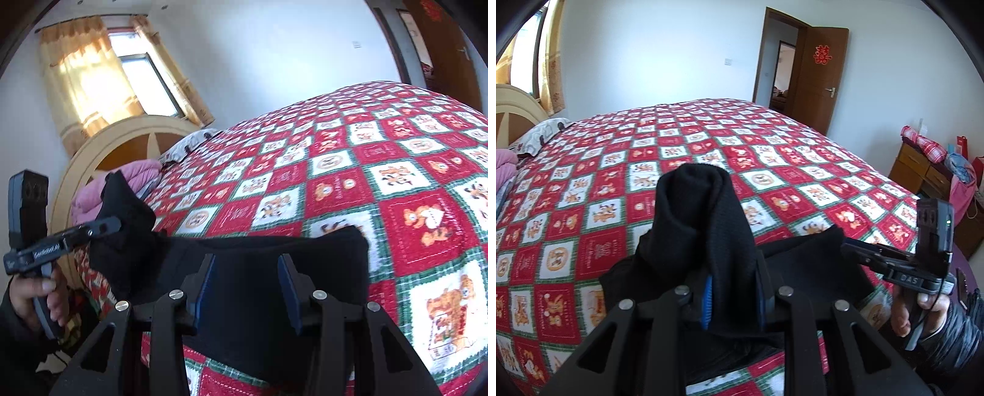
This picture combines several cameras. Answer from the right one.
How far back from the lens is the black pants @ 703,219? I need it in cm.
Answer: 10.5 cm
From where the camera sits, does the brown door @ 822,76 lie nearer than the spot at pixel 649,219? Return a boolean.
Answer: false
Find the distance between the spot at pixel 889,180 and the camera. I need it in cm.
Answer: 50.8 cm
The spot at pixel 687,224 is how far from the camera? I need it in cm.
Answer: 10.3 cm
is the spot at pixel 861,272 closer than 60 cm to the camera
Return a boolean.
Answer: true
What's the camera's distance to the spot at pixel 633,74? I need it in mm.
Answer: 1487 mm
